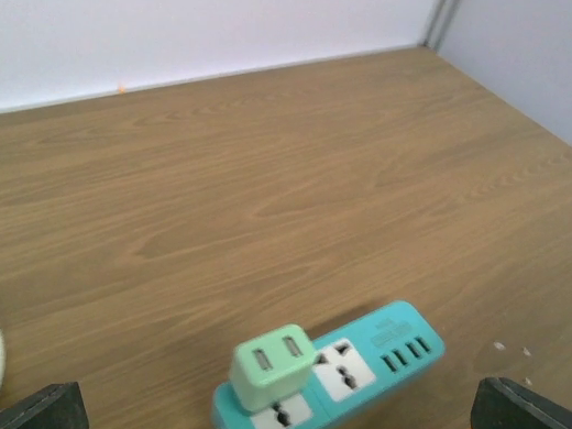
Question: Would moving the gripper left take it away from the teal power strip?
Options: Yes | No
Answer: Yes

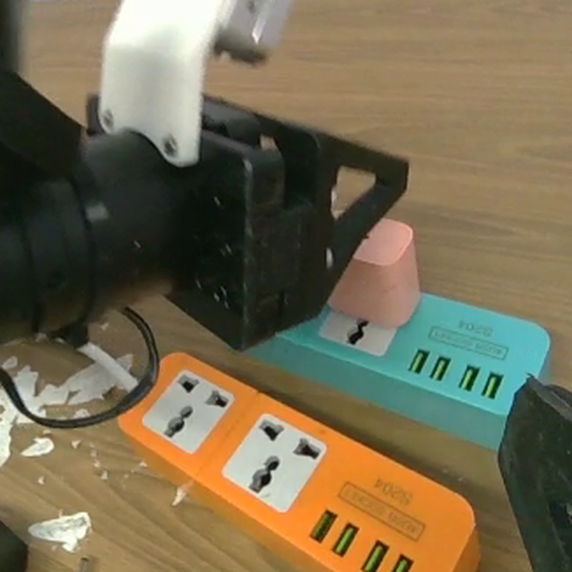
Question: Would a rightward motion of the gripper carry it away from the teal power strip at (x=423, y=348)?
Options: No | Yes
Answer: No

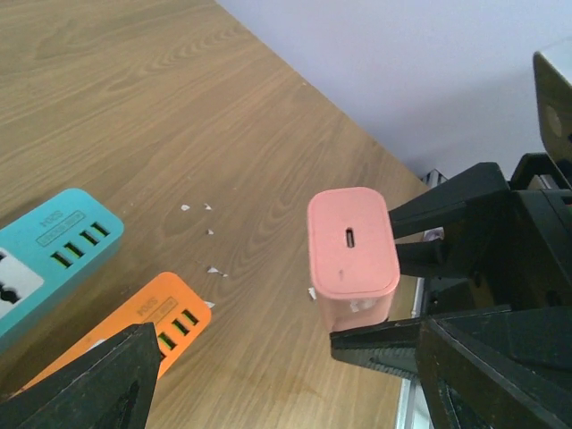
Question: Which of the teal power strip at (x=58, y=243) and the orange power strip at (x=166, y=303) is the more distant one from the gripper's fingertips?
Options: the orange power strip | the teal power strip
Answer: the teal power strip

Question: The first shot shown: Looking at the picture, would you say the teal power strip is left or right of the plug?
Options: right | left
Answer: right

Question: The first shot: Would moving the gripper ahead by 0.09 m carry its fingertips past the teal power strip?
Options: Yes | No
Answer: No

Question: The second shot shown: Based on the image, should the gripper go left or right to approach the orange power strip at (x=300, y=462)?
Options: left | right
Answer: right

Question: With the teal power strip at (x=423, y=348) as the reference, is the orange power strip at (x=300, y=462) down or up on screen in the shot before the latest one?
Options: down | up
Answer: down

